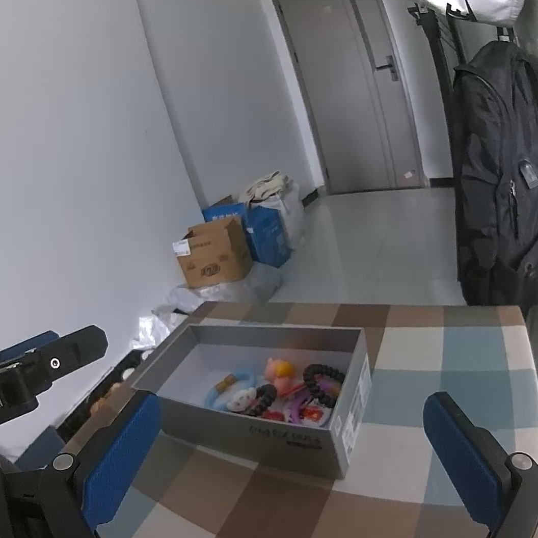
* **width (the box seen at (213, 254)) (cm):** 29
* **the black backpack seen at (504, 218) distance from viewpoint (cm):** 36
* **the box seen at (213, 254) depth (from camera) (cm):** 120
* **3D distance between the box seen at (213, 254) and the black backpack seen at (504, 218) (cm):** 104
